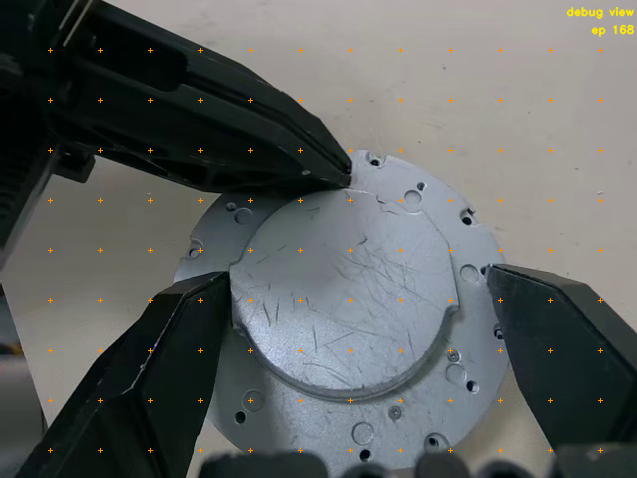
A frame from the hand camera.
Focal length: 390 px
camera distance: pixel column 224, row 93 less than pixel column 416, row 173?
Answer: yes
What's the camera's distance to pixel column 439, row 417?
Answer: roughly 3.6 inches
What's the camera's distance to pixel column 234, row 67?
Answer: roughly 3.5 inches
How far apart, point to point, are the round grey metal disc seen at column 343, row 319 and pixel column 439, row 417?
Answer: roughly 1.3 inches
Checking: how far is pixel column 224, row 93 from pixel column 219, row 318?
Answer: roughly 2.0 inches
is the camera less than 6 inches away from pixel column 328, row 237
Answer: yes
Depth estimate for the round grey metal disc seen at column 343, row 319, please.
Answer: roughly 3.7 inches
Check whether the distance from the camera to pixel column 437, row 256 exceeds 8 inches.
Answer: no
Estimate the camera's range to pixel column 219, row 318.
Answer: roughly 3.6 inches
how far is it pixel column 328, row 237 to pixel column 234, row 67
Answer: roughly 1.9 inches
